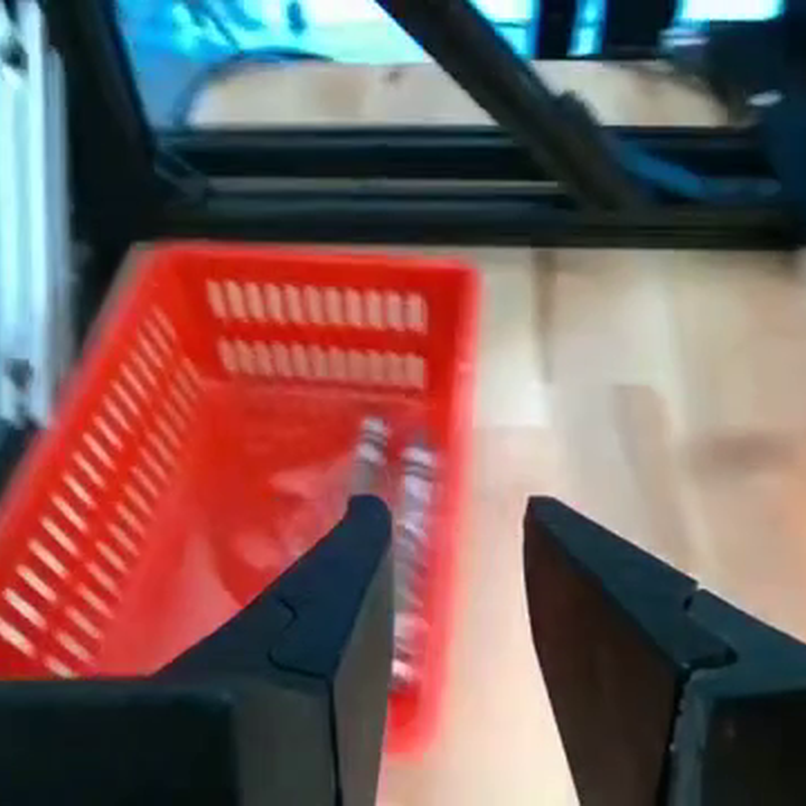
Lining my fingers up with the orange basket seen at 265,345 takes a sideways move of 6.1cm to the left.
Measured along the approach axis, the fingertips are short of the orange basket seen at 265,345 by 16.1cm.
